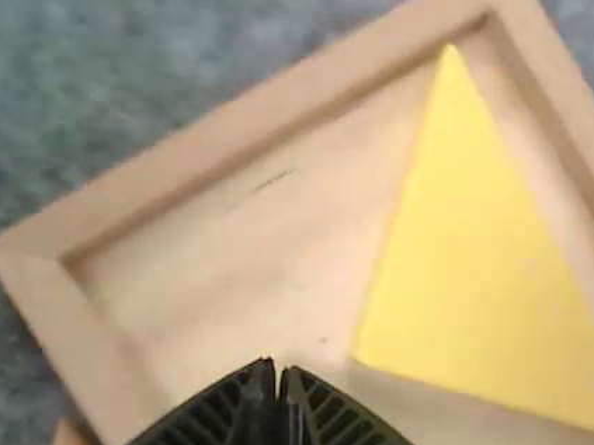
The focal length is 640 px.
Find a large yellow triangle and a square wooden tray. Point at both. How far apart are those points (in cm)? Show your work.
Large yellow triangle: at (495, 282), depth ≈ 14.8 cm
Square wooden tray: at (243, 118), depth ≈ 13.8 cm
Difference in the image plane ≈ 6.7 cm
Depth difference = 14.8 - 13.8 = 1.0 cm
Straight-line distance = √(difference in the image plane² + depth difference²) = √(6.7² + 1.0²) = 6.8 cm
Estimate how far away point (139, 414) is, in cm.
13.1
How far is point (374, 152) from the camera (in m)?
0.149
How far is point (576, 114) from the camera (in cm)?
15.0
